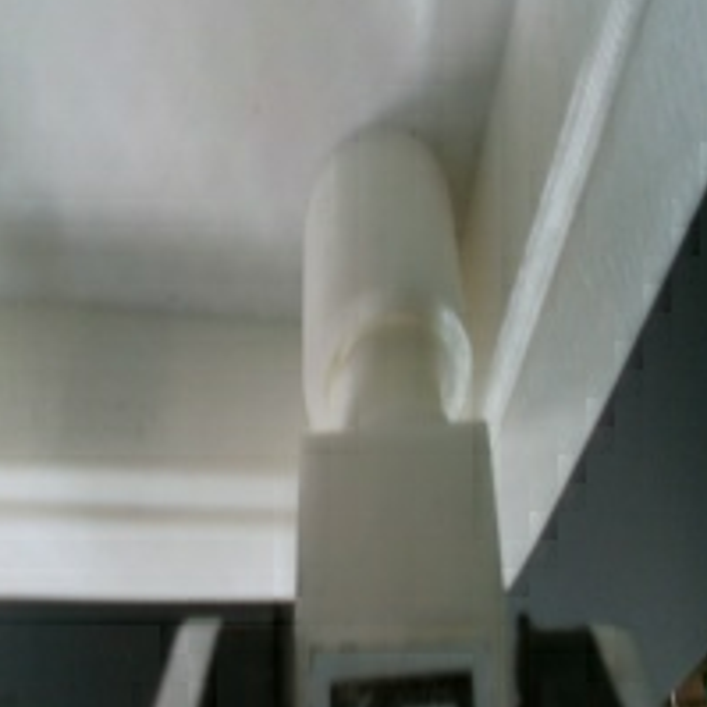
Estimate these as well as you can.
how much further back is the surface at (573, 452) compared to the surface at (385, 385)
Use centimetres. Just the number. 4.4
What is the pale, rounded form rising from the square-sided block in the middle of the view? a white cylinder
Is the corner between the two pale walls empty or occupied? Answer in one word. occupied
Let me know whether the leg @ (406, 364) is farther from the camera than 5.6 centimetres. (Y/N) Y
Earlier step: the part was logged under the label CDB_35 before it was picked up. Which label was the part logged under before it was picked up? The part was logged under the label CDB_35.
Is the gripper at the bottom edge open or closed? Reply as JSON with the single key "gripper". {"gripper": "open"}
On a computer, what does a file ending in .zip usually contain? compressed files
